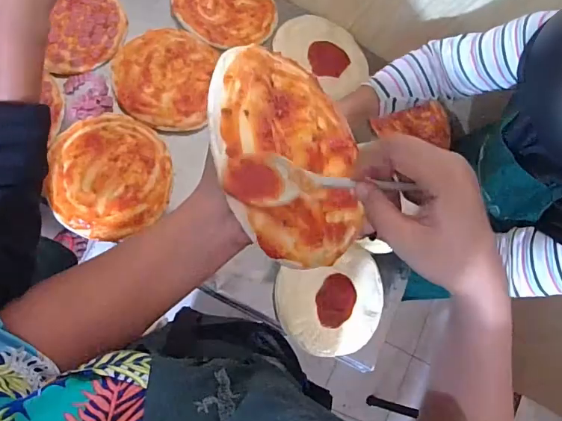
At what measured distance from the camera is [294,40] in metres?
0.817

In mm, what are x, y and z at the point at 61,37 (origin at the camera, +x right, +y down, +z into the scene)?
(-363, -305, 684)

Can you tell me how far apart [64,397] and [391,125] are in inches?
31.95

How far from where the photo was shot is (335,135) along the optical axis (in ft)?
1.390

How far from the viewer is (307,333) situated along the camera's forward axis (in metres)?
0.739

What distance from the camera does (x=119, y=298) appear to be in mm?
313

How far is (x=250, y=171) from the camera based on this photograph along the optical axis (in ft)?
1.020

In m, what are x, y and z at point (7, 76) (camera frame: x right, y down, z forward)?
(-0.197, -0.103, 0.285)

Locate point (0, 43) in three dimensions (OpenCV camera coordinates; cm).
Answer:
(-20.1, -12.9, 27.7)

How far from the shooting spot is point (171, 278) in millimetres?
326

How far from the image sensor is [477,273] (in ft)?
0.916

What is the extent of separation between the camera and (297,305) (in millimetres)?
730

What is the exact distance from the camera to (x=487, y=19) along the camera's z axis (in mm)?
922

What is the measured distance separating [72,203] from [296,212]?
0.429 meters

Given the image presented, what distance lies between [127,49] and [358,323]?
2.031ft
